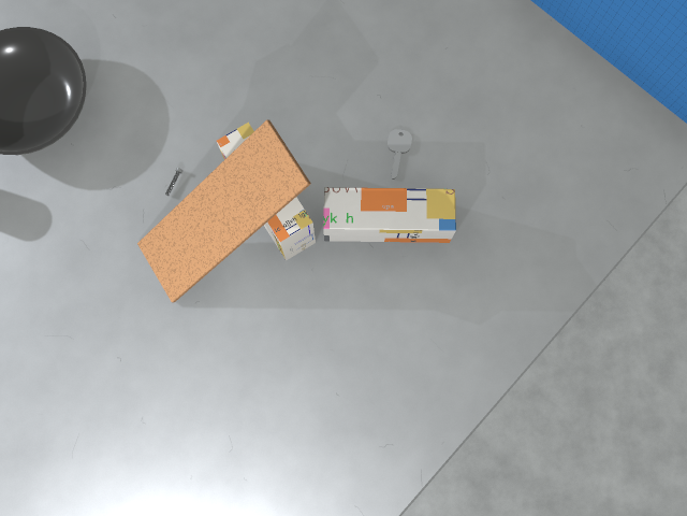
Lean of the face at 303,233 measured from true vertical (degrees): 1
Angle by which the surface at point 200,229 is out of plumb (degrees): 57
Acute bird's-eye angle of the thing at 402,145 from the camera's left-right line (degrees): 80
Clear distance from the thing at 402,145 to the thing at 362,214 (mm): 23
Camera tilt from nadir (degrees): 13
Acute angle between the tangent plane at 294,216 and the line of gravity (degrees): 90
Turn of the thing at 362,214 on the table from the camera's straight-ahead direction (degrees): 90
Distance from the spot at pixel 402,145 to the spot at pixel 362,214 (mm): 97
